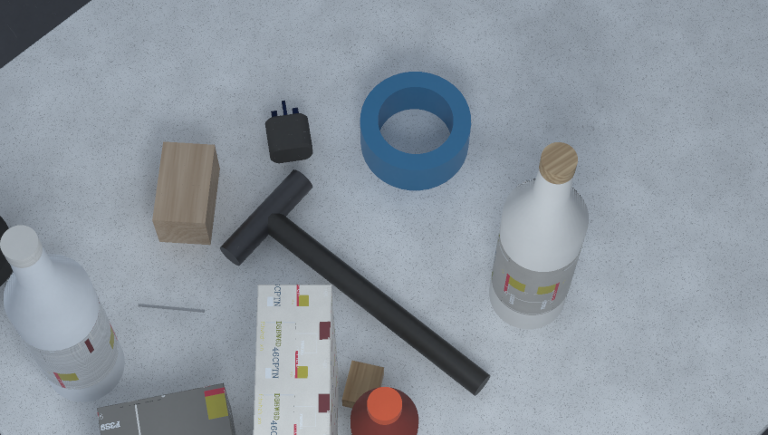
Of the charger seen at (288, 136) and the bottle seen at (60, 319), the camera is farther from the charger.
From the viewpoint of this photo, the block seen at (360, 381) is 147 cm away.
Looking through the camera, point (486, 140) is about 160 cm away.
